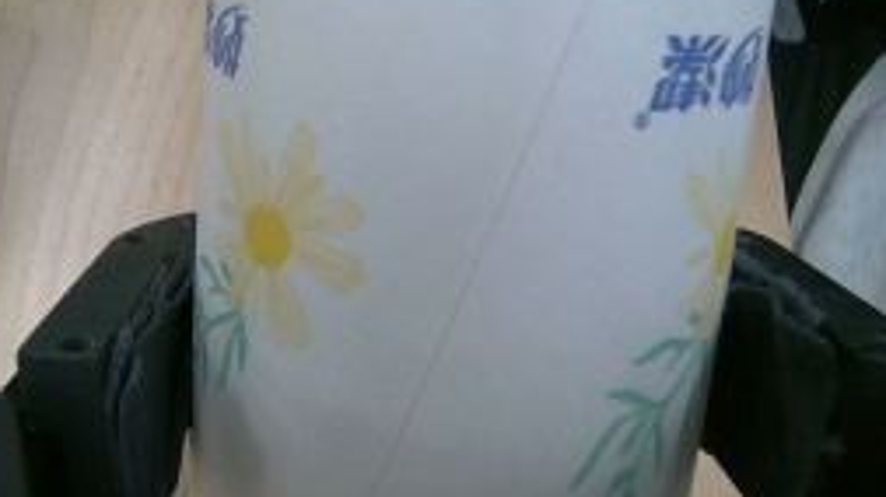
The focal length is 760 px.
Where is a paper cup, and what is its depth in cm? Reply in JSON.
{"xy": [488, 5], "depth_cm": 5.9}
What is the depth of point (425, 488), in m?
0.071
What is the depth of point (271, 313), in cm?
7.3
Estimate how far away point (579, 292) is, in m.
0.066
